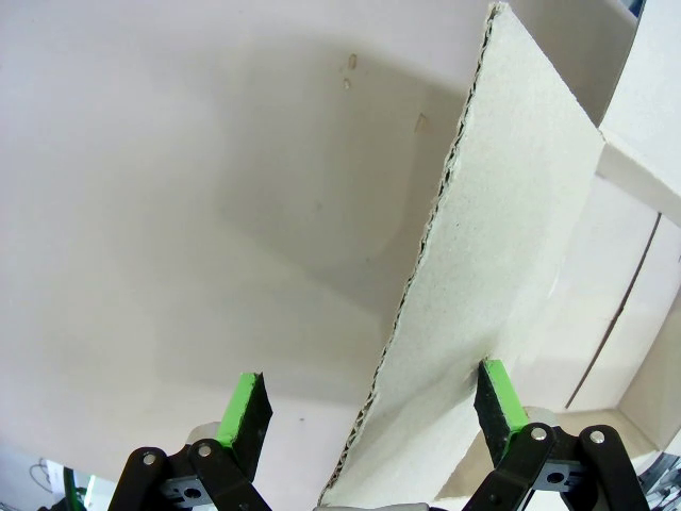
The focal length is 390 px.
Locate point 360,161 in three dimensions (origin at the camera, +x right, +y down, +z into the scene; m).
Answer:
(0.013, -0.063, 0.238)

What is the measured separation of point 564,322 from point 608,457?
28.4 centimetres

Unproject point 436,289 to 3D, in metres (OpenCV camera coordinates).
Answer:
(0.027, 0.008, 0.104)

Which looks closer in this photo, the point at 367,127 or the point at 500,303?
the point at 500,303

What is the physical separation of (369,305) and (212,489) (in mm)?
203

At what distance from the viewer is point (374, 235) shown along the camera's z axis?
0.26 metres

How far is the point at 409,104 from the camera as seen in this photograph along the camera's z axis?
0.23 m

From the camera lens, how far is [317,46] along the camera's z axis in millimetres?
207

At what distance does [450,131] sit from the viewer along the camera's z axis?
0.24m

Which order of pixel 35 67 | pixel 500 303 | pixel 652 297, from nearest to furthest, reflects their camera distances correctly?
pixel 500 303 → pixel 35 67 → pixel 652 297

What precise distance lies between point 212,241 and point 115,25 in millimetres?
158

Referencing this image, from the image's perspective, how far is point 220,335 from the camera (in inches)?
10.48

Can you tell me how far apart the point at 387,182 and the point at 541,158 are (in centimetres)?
14.3

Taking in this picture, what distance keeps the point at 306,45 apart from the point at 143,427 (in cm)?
32.5

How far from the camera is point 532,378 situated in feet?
1.10

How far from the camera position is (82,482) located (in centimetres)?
42.6

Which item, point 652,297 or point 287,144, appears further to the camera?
point 652,297

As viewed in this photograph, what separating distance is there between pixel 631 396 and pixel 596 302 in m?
0.20

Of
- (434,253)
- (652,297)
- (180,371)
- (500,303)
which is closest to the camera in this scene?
(434,253)

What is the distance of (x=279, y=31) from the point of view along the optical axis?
0.20m

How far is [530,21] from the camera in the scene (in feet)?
0.72

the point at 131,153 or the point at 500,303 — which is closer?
the point at 500,303

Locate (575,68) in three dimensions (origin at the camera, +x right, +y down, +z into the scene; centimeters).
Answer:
(18.3, -15.0, 23.5)
